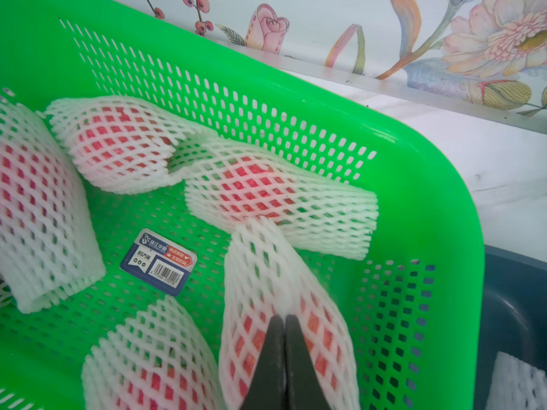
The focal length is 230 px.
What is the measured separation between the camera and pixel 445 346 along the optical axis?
0.107 meters

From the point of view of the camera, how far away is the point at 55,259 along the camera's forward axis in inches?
5.99

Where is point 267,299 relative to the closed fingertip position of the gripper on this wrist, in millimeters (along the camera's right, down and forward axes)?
(-7, -10, 5)

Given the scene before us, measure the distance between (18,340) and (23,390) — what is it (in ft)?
0.115

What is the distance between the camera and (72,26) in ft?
0.550

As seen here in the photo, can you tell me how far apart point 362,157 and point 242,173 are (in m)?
0.084

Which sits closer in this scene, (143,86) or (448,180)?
(448,180)

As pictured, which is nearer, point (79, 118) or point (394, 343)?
point (394, 343)

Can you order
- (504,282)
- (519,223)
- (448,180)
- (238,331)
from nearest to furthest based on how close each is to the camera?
(238,331) < (448,180) < (504,282) < (519,223)

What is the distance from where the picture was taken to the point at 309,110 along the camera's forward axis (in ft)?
0.470

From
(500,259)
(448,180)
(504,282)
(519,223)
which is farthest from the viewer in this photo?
(519,223)

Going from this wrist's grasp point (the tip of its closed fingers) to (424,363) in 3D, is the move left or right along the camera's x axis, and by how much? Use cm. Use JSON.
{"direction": "right", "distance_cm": 7.0}

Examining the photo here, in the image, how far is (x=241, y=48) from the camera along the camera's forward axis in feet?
0.973

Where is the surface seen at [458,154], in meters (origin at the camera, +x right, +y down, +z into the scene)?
(0.205, -0.052, 0.243)

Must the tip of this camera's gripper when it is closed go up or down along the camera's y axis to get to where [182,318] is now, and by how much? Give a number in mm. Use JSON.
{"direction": "down", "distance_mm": 27}

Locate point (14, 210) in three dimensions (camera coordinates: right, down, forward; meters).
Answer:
(-0.159, 0.003, 0.150)

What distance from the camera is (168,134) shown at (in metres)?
0.162

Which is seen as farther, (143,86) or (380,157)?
(143,86)

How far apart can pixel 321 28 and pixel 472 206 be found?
0.784 feet

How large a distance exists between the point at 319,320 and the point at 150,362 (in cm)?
10.6

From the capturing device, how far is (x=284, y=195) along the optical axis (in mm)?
161

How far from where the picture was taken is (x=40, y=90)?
7.73 inches

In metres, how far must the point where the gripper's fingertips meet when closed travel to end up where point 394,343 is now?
0.081

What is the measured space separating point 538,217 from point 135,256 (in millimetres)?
394

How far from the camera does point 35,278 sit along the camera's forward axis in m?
0.148

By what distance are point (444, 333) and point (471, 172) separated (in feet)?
0.674

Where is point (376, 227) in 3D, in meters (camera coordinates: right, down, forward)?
(0.075, 0.015, 0.165)
